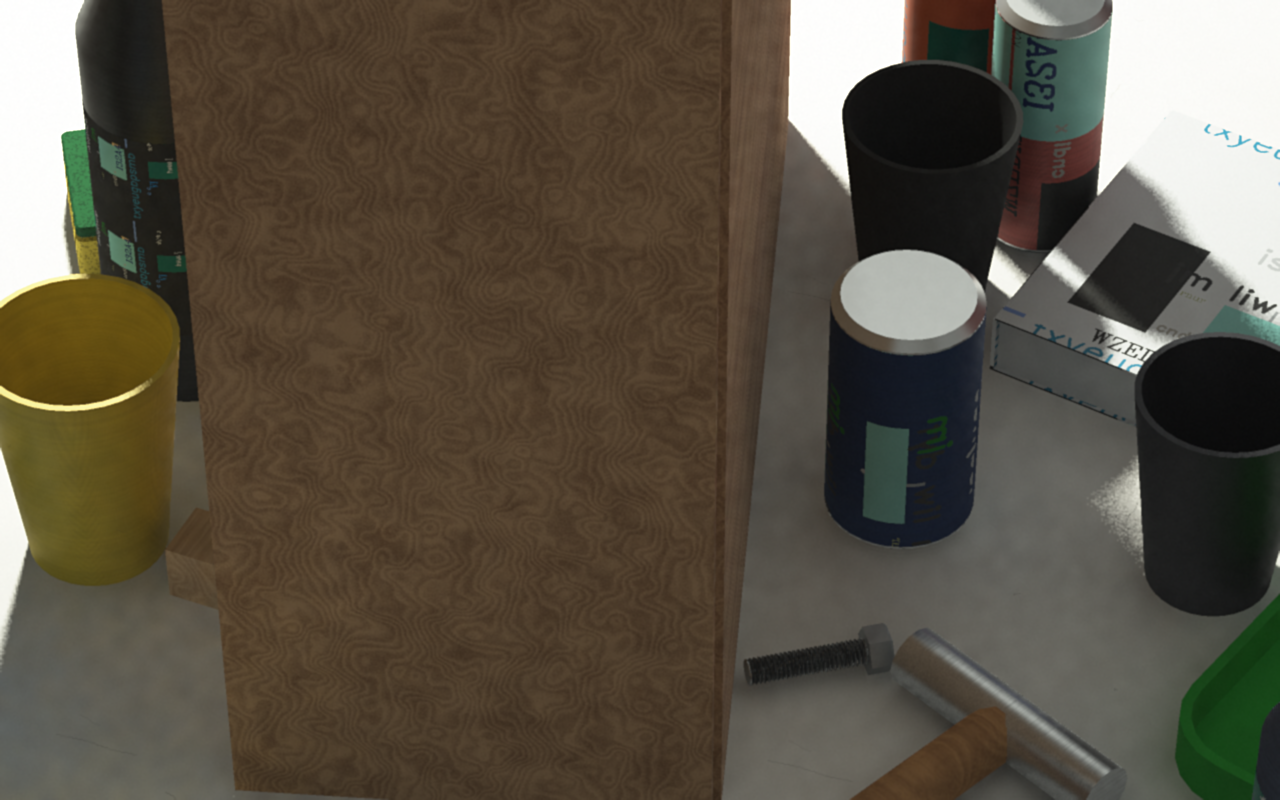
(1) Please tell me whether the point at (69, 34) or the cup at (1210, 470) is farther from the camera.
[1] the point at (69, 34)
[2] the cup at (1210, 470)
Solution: [1] the point at (69, 34)
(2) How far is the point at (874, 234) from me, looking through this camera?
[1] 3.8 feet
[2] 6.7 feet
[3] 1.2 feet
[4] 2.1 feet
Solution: [2] 6.7 feet
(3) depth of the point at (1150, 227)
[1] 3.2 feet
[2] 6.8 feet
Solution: [2] 6.8 feet
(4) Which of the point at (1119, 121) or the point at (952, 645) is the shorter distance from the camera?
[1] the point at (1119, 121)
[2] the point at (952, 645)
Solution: [2] the point at (952, 645)
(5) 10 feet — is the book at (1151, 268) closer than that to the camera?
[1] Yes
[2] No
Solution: [1] Yes
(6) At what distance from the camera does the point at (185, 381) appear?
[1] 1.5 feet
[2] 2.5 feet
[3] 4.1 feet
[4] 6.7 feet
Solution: [4] 6.7 feet
